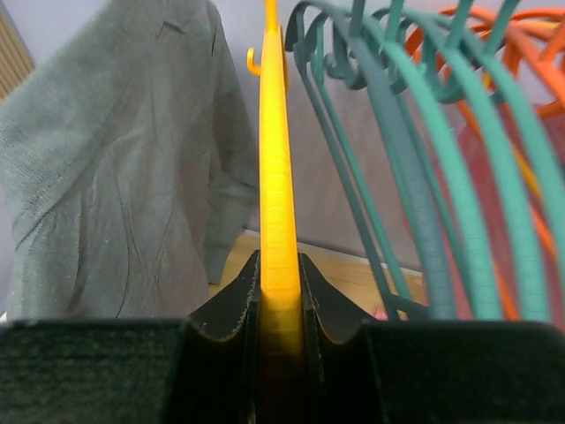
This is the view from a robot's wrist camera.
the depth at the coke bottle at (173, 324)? I can't tell, because I don't see any coke bottle.
